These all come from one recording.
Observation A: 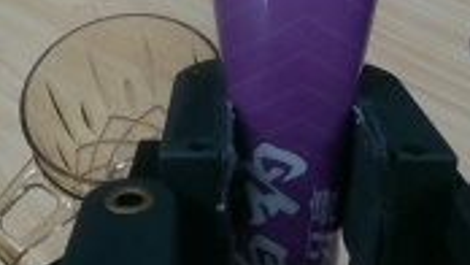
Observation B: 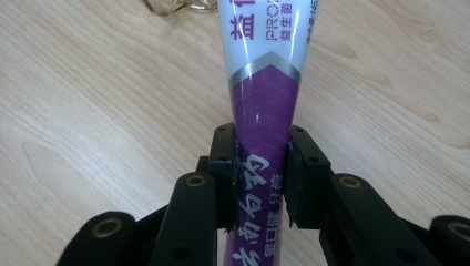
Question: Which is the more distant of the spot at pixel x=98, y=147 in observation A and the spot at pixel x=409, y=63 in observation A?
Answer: It's the spot at pixel x=409, y=63 in observation A.

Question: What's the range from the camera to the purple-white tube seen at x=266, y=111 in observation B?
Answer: Somewhere near 0.080 metres.

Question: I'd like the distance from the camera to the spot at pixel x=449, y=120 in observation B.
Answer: Around 0.197 metres.

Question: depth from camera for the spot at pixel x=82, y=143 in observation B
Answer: Estimated at 0.178 metres.

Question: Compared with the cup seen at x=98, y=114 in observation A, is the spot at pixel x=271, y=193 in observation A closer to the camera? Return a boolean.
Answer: True

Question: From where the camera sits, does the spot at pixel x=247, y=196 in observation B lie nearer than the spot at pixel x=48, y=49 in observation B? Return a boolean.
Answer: True

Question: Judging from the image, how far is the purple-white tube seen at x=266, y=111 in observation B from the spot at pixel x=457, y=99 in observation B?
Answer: The distance is about 0.213 metres.

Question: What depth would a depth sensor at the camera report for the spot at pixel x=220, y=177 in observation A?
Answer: 0.076 metres.

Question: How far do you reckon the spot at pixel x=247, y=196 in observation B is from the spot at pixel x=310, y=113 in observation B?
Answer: Around 0.122 metres, point to point.

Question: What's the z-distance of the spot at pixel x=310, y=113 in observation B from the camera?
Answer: Looks like 0.191 metres.

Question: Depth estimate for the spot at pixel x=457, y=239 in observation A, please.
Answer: Looks like 0.072 metres.

